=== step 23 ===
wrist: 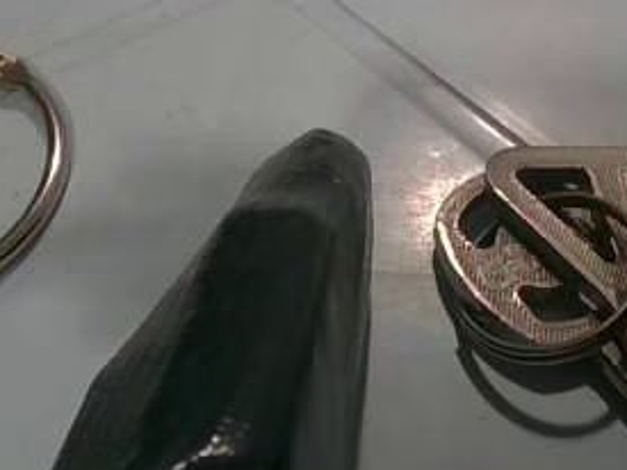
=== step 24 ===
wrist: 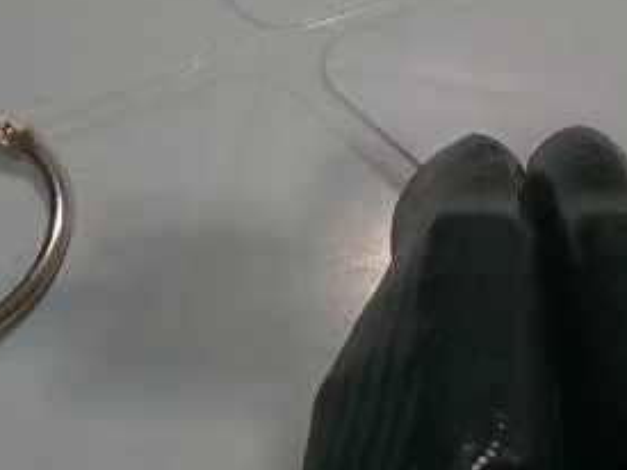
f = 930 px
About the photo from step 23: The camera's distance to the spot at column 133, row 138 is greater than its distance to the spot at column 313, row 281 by 4.5 centimeters.
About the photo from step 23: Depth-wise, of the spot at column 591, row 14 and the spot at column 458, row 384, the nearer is the spot at column 458, row 384.
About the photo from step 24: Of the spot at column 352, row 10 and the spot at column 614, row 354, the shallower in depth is the spot at column 614, row 354.
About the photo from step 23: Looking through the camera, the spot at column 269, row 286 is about 7.2 centimeters away.
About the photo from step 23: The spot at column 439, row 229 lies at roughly 10.3 centimeters from the camera.
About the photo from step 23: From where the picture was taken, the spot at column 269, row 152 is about 11.6 centimeters away.
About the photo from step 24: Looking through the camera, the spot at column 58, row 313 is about 11.6 centimeters away.
